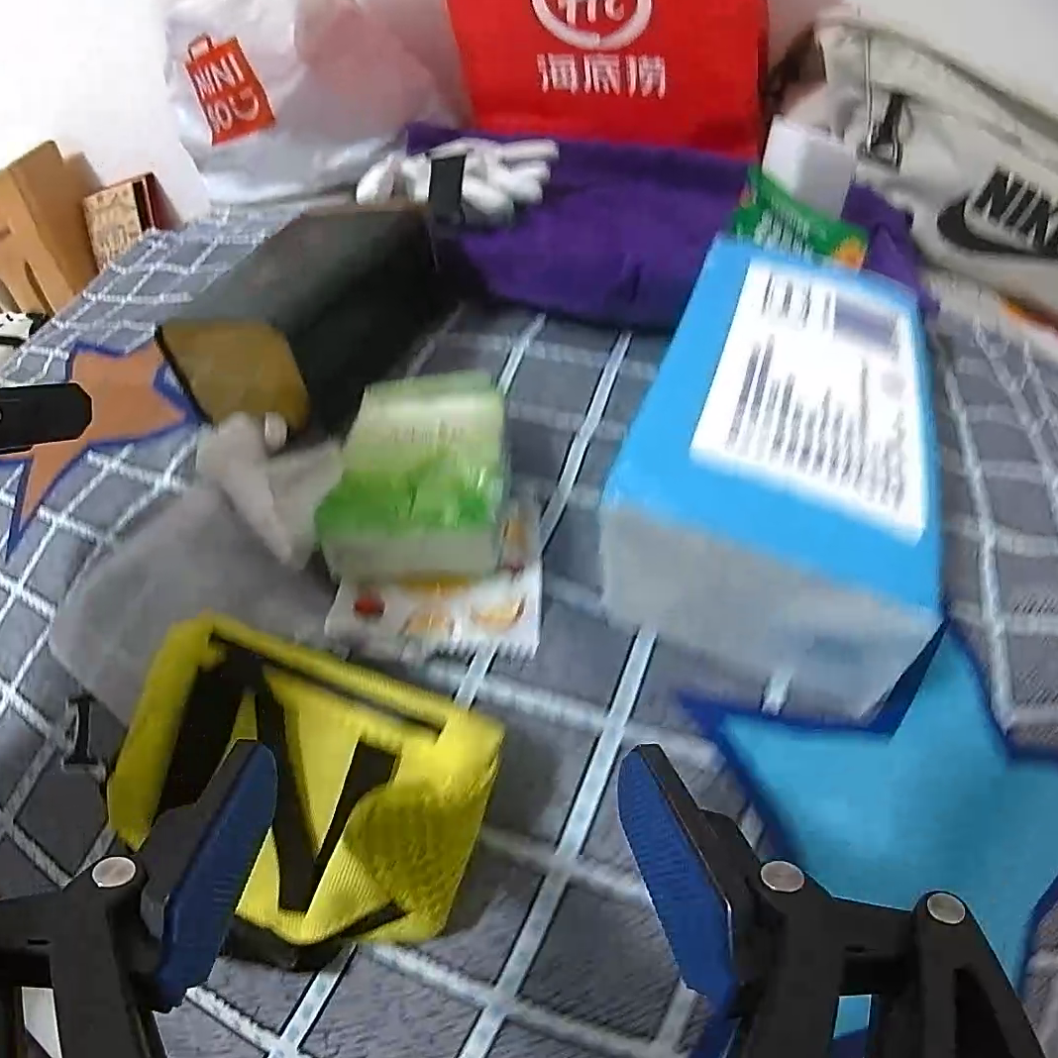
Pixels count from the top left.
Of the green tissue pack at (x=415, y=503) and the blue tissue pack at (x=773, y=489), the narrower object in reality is the green tissue pack.
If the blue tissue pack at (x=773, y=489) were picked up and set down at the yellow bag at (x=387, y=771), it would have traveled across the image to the left.
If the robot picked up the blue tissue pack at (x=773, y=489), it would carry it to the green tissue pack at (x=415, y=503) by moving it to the left in the frame.
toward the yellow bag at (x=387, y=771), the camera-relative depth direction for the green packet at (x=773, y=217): closer
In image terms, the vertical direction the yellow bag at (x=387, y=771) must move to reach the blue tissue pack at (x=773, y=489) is up.
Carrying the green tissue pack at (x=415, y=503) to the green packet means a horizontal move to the right in the frame.
